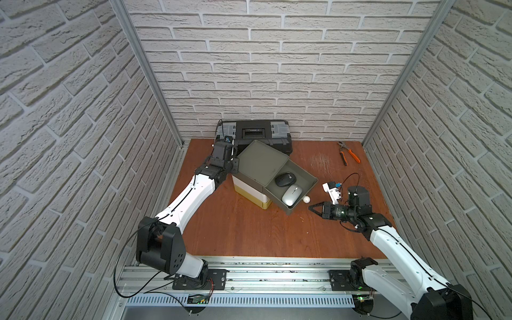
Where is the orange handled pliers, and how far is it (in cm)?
(342, 150), 119.7 cm
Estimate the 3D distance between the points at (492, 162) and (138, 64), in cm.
132.5
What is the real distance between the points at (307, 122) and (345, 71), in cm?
33.3
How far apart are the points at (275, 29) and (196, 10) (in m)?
0.306
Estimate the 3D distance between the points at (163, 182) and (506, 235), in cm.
135.3
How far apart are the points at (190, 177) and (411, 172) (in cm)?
109.3
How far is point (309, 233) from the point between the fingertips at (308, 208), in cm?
16.4
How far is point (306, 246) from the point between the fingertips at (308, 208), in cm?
18.7
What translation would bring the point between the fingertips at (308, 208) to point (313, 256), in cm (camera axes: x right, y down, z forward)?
2.8, 21.2, 2.9
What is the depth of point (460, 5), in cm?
66.7
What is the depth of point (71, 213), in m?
0.551
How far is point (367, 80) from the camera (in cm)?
94.9
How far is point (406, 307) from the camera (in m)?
0.474
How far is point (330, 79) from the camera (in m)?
0.949
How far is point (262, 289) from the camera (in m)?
0.745
